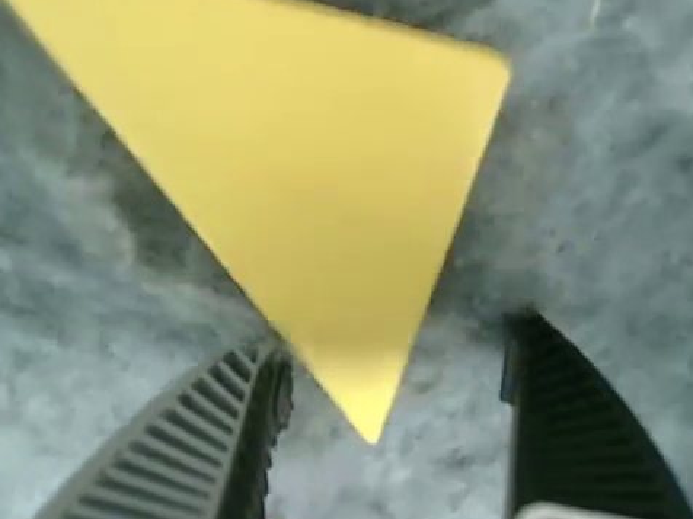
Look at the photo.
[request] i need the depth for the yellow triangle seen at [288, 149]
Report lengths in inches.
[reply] 4.0 inches
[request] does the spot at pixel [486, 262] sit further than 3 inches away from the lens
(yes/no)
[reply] yes
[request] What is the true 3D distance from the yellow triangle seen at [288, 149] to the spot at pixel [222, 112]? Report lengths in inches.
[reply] 0.4 inches
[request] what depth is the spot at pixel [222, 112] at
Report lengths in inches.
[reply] 3.8 inches
